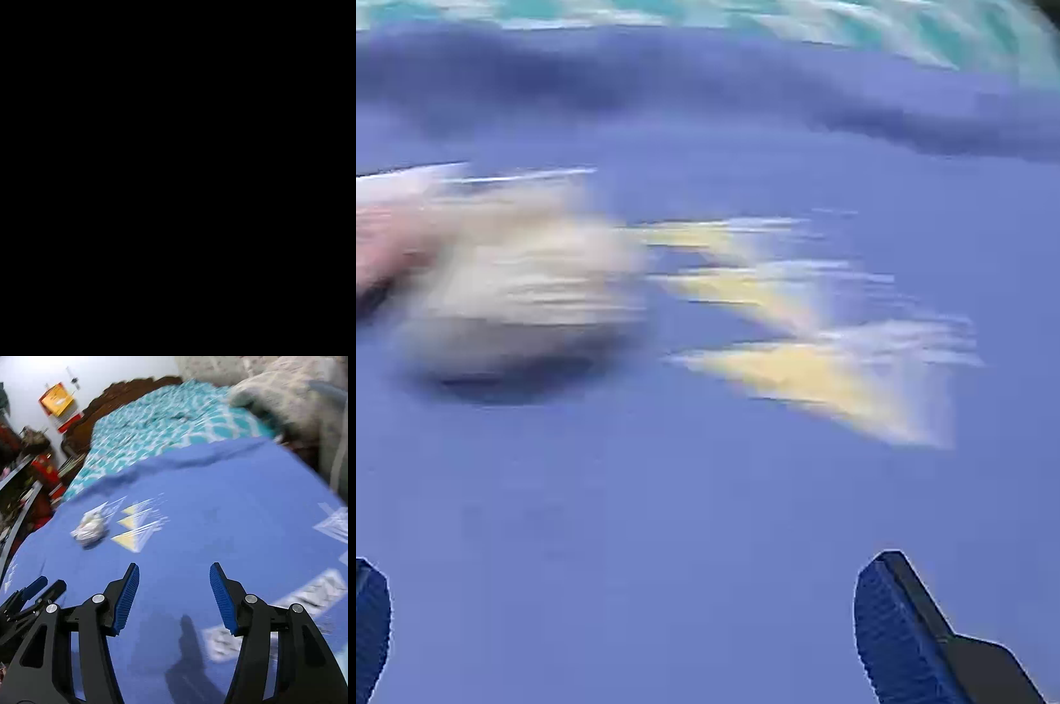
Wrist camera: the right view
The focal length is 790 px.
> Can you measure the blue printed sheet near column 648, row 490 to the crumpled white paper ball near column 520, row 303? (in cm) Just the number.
6.1
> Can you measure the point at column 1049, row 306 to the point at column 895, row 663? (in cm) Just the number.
25.1
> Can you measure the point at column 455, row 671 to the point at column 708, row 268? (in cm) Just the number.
18.0
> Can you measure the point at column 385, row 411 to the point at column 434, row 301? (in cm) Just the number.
3.5
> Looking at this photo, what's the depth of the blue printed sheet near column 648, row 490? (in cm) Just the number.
20.6
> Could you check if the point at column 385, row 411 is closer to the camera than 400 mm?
Yes.
